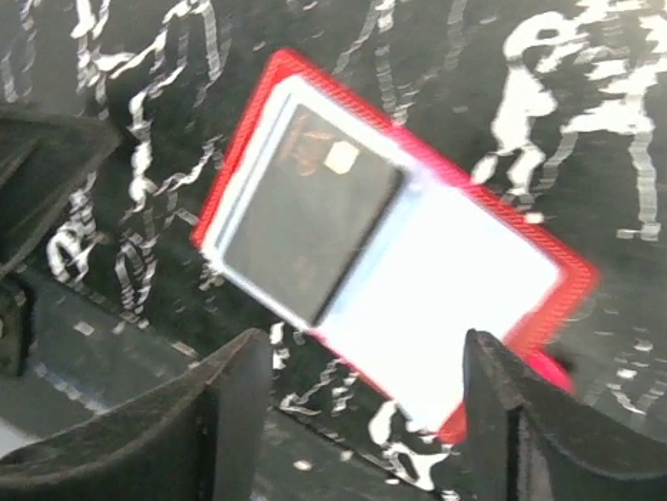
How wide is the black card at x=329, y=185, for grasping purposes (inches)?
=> Approximately 2.1 in.
